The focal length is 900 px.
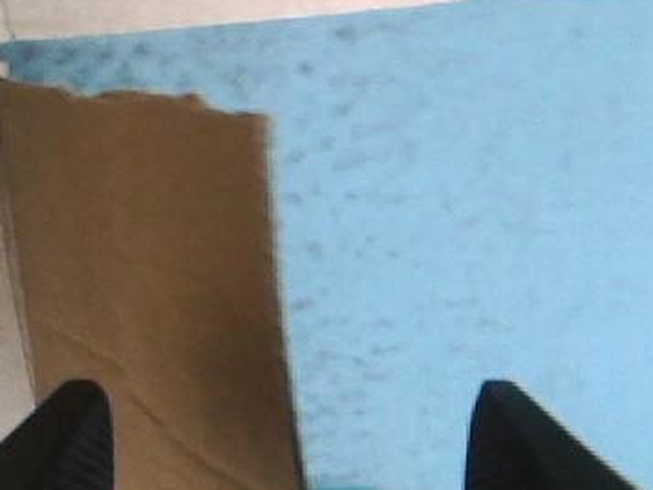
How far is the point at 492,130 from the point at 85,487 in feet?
0.497

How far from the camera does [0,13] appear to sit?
0.524 feet

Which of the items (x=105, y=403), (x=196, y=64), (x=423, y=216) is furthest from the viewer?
(x=423, y=216)

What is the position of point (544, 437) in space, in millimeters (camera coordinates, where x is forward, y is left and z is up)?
(103, -24, -21)

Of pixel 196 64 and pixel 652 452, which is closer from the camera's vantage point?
pixel 196 64

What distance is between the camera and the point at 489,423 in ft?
0.364

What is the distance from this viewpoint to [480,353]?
0.817 ft

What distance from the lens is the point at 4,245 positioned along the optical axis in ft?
0.571

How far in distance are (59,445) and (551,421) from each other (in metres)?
0.056

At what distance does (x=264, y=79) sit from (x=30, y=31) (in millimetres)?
51

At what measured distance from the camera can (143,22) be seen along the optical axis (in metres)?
0.173

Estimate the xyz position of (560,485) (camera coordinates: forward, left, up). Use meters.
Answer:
(0.093, -0.023, -0.024)

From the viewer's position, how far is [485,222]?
0.236 meters

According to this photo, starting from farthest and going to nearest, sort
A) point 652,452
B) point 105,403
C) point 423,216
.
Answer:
point 652,452
point 423,216
point 105,403

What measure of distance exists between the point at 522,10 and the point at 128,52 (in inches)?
3.88

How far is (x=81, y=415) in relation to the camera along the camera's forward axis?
0.105 metres

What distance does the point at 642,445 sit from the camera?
293 mm

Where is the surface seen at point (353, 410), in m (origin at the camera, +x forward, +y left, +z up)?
(0.234, -0.007, -0.042)

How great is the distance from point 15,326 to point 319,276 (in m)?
0.071

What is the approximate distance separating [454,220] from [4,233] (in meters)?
0.111

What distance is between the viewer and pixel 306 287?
0.707ft
